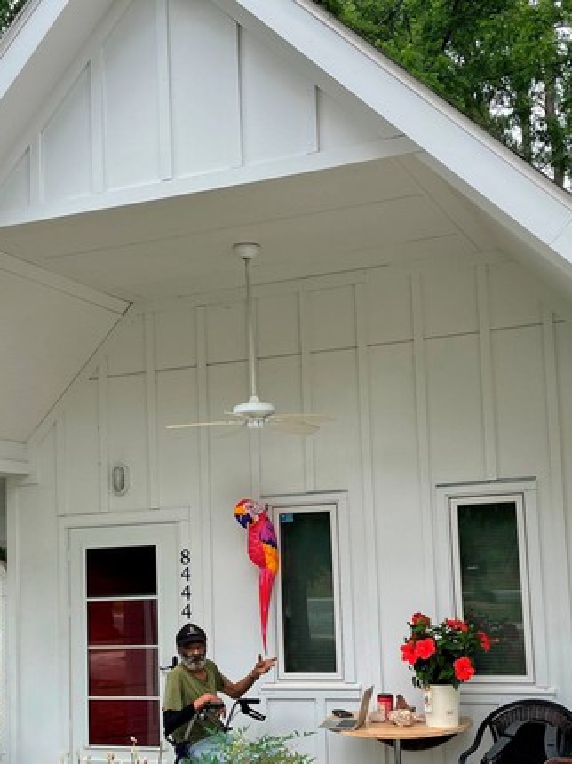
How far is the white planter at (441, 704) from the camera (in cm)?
659.0
